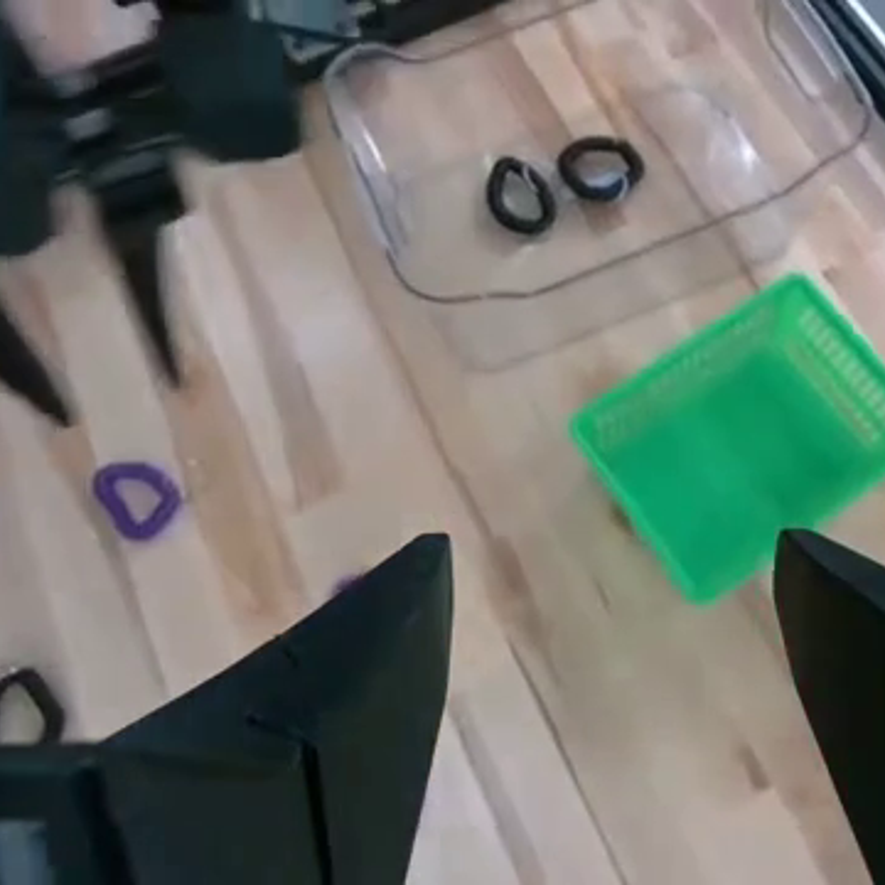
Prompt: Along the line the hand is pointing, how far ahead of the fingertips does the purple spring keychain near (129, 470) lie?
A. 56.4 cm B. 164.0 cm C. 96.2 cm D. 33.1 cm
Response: D.

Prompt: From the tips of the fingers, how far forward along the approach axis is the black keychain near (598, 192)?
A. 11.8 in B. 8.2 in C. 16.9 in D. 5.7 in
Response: C.

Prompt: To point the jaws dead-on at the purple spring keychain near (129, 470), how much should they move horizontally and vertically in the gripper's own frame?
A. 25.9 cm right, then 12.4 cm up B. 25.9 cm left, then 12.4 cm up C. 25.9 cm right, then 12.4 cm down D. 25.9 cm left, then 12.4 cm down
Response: D.

